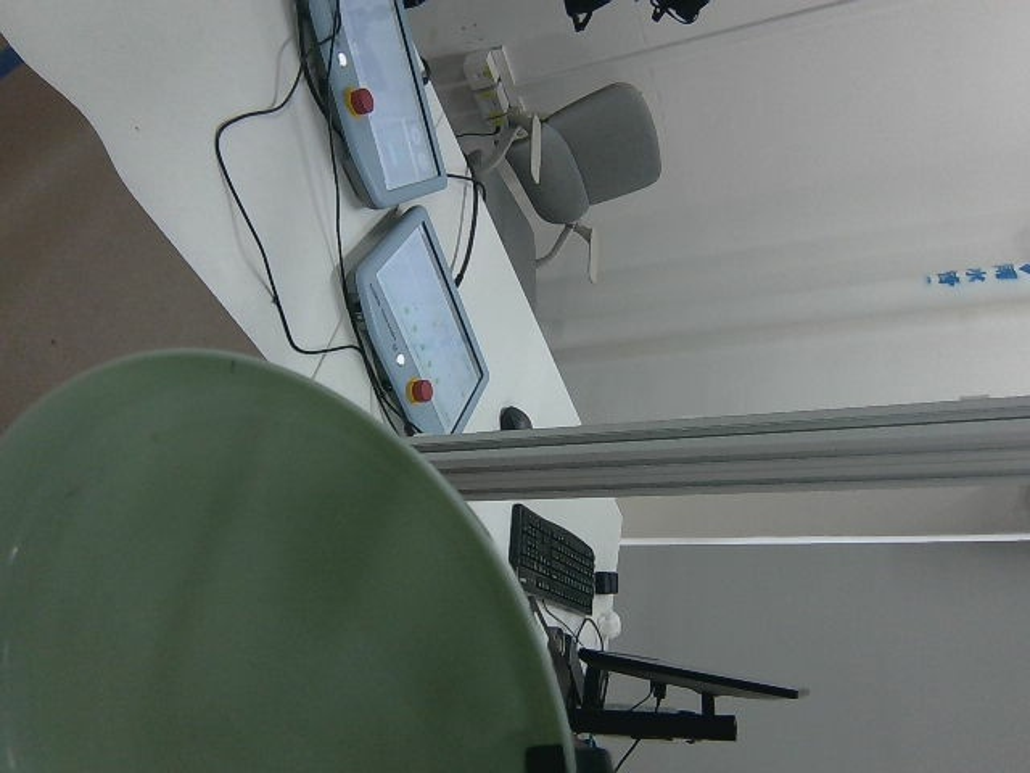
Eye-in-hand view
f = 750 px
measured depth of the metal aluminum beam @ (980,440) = 456 mm.
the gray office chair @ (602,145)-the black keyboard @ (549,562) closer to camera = The black keyboard.
